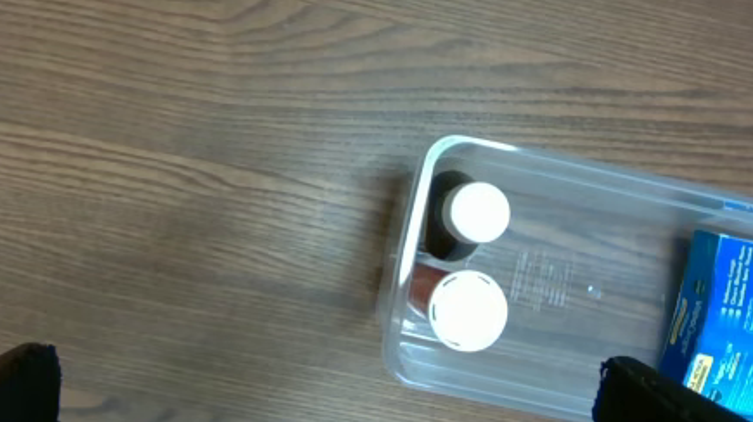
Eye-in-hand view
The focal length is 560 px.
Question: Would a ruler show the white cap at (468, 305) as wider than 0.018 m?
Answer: yes

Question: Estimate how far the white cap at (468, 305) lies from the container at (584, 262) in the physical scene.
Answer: I get 19.5 cm.

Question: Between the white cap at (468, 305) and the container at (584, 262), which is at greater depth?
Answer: The container sits farther back.

